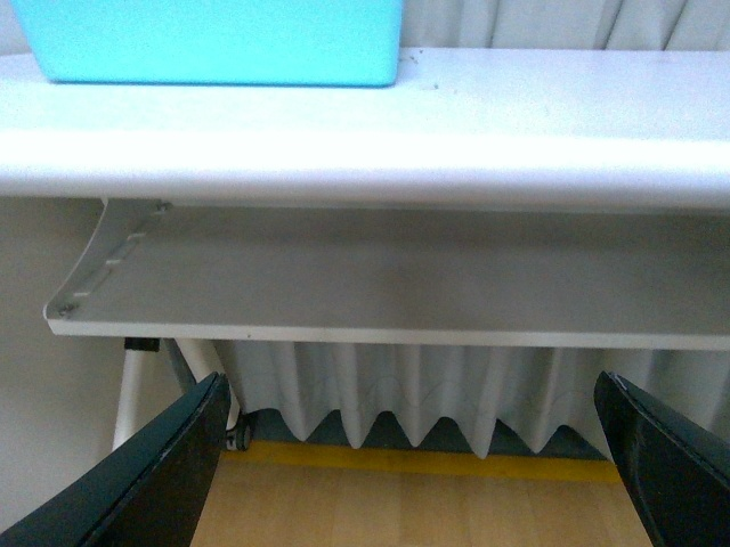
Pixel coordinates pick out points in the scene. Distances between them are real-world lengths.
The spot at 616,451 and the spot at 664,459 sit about 1.3 cm from each other.
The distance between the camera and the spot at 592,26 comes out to 54.0 cm.
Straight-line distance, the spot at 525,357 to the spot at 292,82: 66.9 cm.
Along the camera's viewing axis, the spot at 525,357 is 82.5 cm out.
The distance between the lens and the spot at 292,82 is 32.6 cm.
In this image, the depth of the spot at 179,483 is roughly 7.9 cm.
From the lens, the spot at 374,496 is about 84.0 cm away.
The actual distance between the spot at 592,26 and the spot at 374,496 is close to 80.7 cm.
